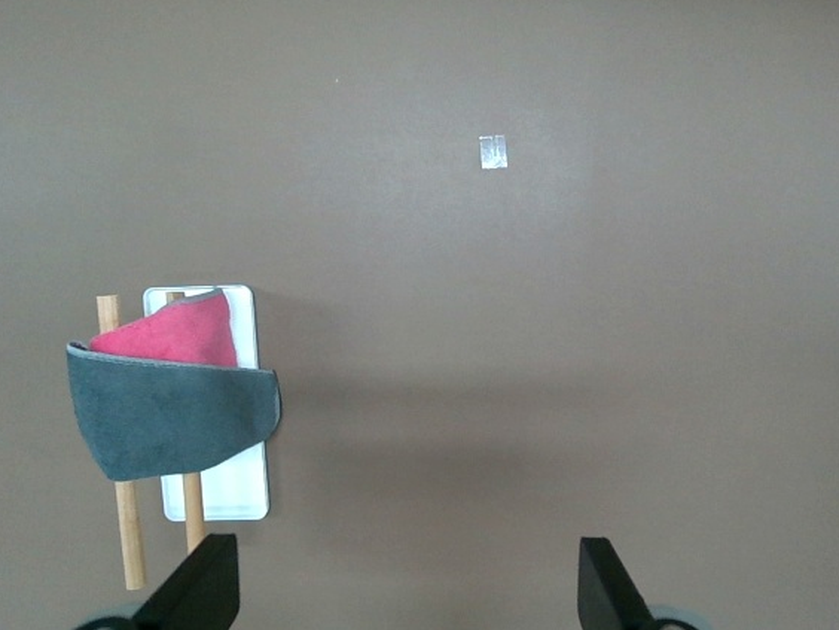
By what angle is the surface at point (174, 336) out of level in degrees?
50

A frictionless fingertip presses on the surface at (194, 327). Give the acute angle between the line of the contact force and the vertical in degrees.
72

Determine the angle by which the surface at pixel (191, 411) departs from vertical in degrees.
40

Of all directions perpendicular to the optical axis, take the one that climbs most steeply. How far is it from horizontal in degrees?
7

